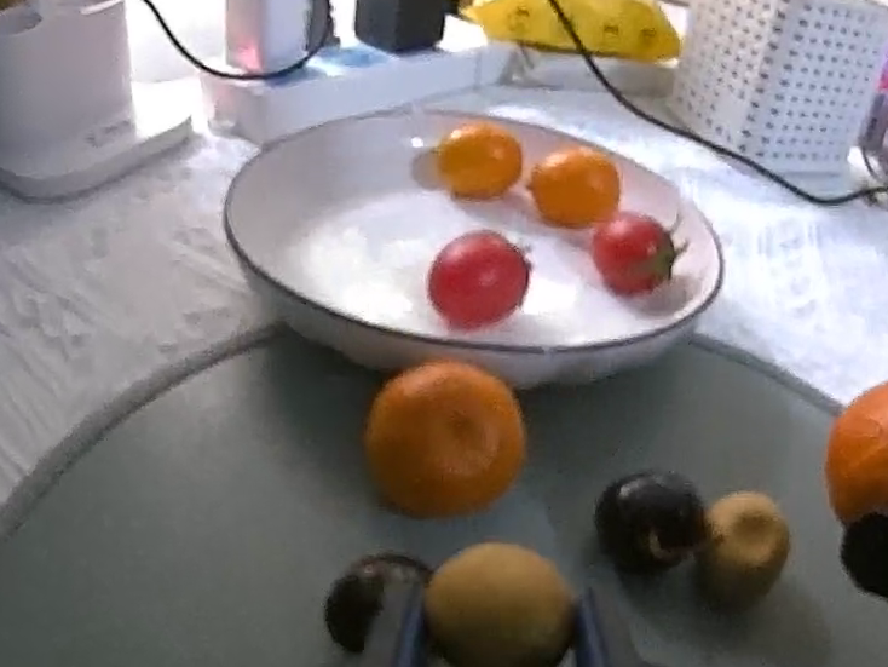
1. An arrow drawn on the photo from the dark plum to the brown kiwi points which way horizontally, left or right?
Left.
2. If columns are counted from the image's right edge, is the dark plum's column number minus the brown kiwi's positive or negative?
Negative.
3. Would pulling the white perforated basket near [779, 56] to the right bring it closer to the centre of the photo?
No.
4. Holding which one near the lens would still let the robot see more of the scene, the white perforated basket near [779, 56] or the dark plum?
The dark plum.
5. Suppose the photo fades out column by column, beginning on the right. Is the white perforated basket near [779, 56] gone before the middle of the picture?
Yes.
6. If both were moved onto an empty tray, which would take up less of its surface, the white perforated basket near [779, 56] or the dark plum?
The dark plum.
